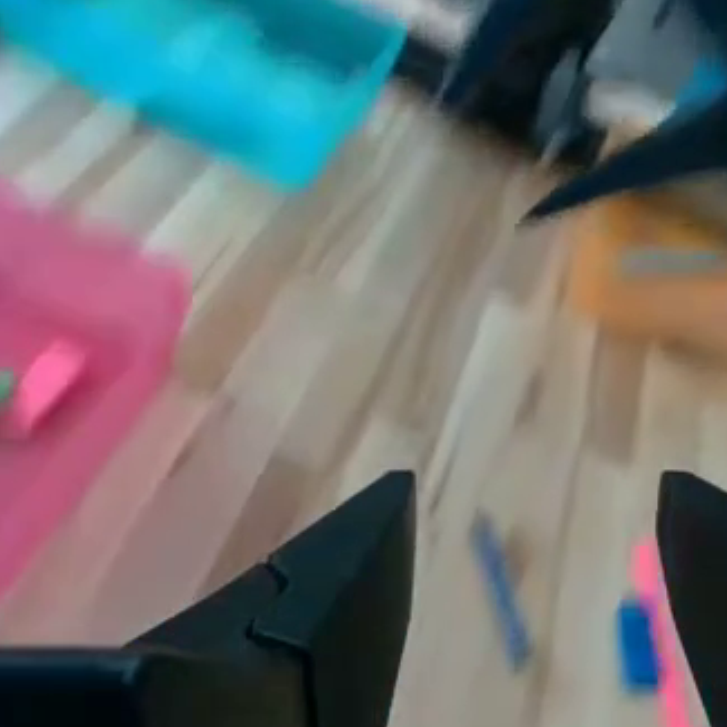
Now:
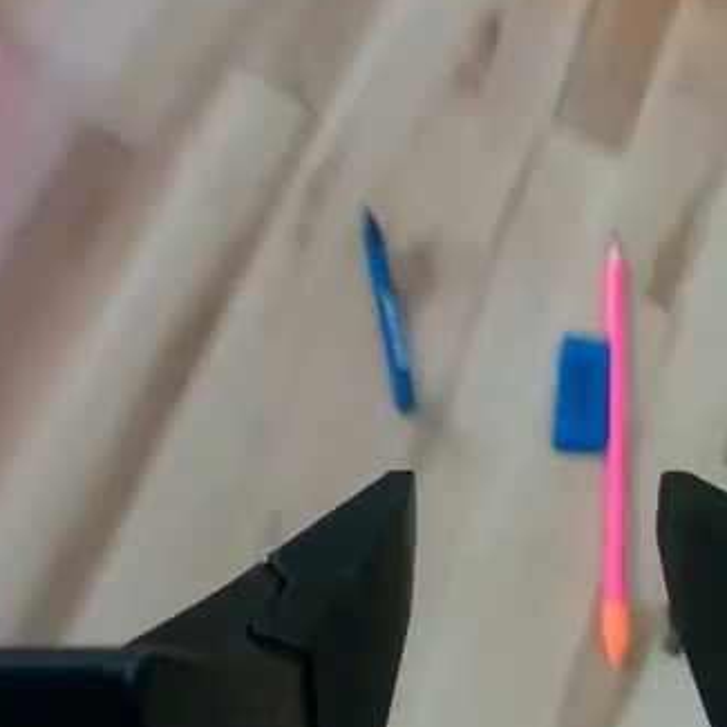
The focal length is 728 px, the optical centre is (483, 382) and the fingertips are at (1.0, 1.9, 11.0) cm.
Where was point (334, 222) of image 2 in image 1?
[449, 527]
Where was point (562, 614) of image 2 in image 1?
out of view
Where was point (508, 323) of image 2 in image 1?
[579, 593]
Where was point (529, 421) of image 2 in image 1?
[605, 668]
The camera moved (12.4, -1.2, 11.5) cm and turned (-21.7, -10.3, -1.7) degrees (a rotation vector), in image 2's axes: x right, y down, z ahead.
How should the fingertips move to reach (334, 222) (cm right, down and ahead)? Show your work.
In image 1: (449, 527)
Lens distortion: small
Without the rotation = (449, 527) rotated by (21.7, 10.3, 1.7) degrees = (582, 248)
Parallax in x = 582 - 334 = 248 px
Pixels from centre = 582 - 483 = 99 px
Depth = (focal length * move right - pixels from centre * move ahead) / parallax = (728 * 12.4 - 99 * 11.5) / 248 = (9027.2 - 1138.5) / 248 = 7888.7 / 248 = 31.8 cm
Right of the camera = (x - centre x) * depth / focal length = (334 - 483) * 31.8 / 728 = -6.5 cm
Down from the camera = (y - centre y) * depth / focal length = (222 - 382) * 31.8 / 728 = -7.0 cm
Offset = (right, down, depth) - fingertips = (-6.5, -7.0, 31.8) - (1.0, 1.9, 11.0) = (-7.5, -8.9, 20.8) cm
Would the fingertips close on that exact spot? no
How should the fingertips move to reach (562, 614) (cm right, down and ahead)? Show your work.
In image 1: out of view, so can't triangulate
Depth by eye: about 29.7 cm
Right of the camera = (x - centre x) * depth / focal length = (562 - 483) * 29.7 / 728 = 3.2 cm
Down from the camera = (y - centre y) * depth / focal length = (614 - 382) * 29.7 / 728 = 9.5 cm
Offset = (right, down, depth) - fingertips = (3.2, 9.5, 29.7) - (1.0, 1.9, 11.0) = (2.2, 7.6, 18.7) cm
Would the fingertips close on that exact spot? no
